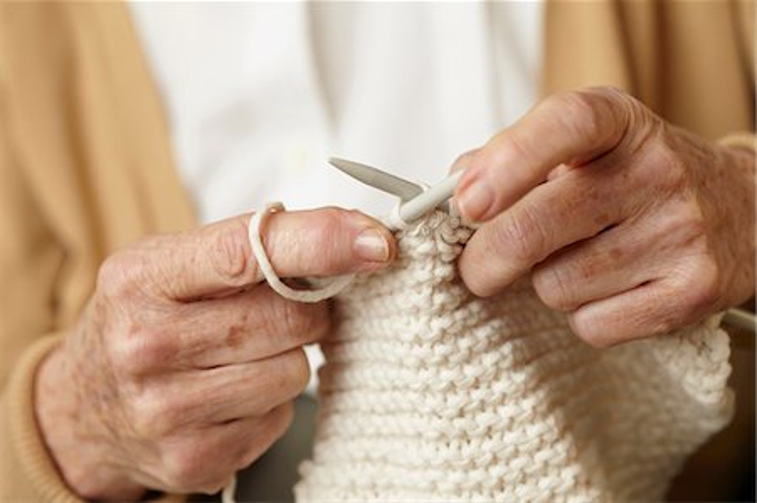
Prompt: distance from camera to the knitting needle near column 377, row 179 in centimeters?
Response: It's about 41.5 centimeters away.

